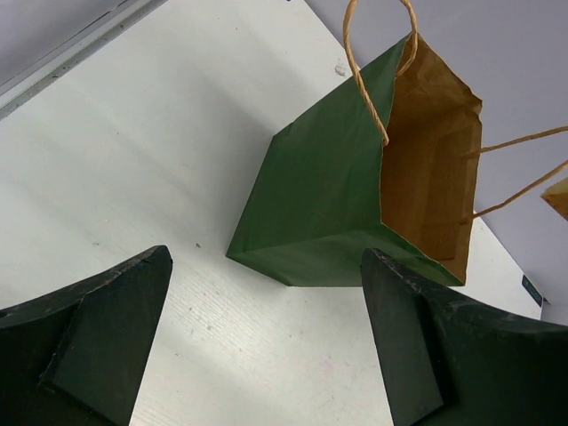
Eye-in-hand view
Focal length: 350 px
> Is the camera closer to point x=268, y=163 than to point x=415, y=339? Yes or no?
no
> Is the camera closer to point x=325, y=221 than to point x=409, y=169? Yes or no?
yes
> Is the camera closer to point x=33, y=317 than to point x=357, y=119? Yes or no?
yes
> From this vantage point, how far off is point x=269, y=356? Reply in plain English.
Point x=269, y=356 has a depth from the camera of 479 millimeters.
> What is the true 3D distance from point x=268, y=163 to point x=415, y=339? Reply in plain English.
Point x=415, y=339 lies at a distance from point x=268, y=163 of about 430 millimeters.
